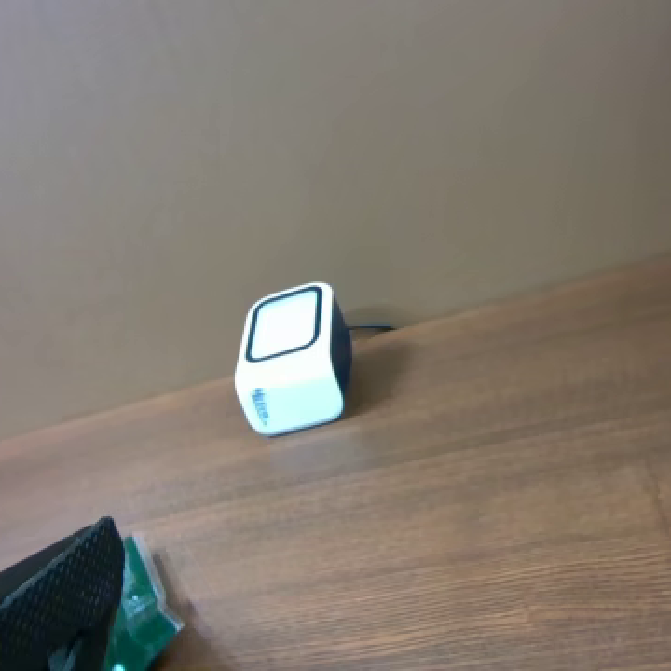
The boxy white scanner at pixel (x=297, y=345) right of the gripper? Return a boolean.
false
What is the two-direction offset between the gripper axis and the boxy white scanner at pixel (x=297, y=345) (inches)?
left by 4.0 inches; down by 6.0 inches
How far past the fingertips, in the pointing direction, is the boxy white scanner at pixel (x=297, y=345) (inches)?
approx. 15.5 inches
